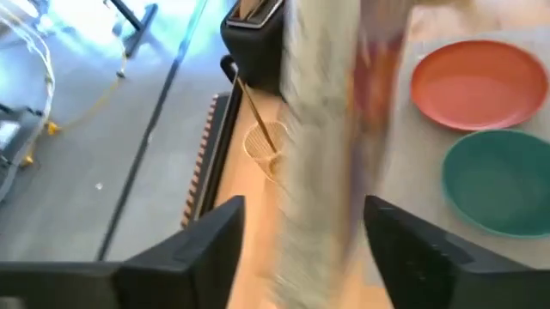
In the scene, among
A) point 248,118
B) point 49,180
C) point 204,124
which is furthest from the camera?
point 49,180

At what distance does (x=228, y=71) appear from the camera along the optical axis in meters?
0.727

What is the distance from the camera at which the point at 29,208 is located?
2.173 m

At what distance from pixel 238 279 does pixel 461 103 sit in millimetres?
496

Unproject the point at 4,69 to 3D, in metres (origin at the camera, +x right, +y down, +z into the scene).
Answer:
(-3.366, -1.092, 3.405)

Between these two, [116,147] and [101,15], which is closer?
[116,147]

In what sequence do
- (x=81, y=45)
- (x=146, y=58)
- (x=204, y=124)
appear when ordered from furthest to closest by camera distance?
(x=81, y=45)
(x=146, y=58)
(x=204, y=124)

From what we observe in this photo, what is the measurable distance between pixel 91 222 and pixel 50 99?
168.2cm

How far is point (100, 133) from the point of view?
2308 mm

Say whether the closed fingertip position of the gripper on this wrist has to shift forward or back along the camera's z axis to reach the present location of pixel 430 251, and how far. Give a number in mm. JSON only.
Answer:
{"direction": "back", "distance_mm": 43}

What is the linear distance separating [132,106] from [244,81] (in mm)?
2038

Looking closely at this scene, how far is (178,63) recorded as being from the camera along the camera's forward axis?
7.876ft

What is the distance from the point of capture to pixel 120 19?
3049mm

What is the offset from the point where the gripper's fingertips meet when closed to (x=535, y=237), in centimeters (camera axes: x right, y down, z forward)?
(28.9, 7.4, 21.0)

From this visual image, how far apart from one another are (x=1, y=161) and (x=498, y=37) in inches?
134.58

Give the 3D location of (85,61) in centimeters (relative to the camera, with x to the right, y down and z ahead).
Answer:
(-205.0, -102.7, 293.6)

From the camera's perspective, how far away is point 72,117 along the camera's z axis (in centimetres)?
255.9

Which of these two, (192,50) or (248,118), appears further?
(192,50)

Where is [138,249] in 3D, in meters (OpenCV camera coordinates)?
(-0.830, 0.550, 1.651)

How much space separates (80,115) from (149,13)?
1341 mm

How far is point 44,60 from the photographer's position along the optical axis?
3212 mm

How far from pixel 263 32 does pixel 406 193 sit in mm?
369

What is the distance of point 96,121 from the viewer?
240.3cm

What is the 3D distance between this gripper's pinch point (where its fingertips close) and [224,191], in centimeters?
47.7

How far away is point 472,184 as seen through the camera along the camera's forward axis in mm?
407

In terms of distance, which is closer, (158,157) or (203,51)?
(158,157)

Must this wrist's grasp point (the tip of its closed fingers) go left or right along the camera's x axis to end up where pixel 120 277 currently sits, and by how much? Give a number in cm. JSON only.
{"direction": "left", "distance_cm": 3.1}
